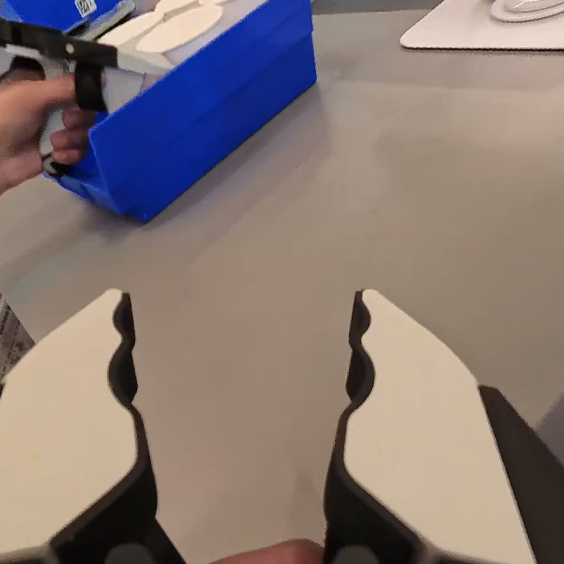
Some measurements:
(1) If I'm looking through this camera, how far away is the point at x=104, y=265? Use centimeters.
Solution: About 39.7 centimeters from the camera.
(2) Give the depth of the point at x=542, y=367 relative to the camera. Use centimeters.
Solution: Its depth is about 22.2 centimeters.
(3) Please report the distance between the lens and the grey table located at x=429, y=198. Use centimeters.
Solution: It's roughly 33.3 centimeters from the lens.
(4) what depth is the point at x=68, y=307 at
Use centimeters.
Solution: I'd estimate 36.7 centimeters.
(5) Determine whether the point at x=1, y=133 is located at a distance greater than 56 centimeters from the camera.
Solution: No.
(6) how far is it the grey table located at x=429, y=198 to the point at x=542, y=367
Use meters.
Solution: That's roughly 0.152 meters.
